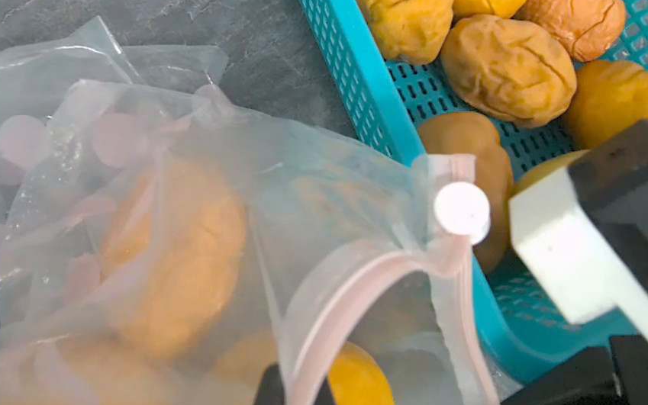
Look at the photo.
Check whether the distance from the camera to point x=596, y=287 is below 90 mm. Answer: Nope
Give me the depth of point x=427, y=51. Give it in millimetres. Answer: Roughly 322 mm
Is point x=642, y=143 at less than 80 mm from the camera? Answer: Nope
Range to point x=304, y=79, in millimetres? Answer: Roughly 336 mm
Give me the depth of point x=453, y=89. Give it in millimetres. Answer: Roughly 344 mm
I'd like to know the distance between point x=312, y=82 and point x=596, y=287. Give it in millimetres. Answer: Roughly 234 mm
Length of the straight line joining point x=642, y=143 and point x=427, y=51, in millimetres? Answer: Roughly 206 mm
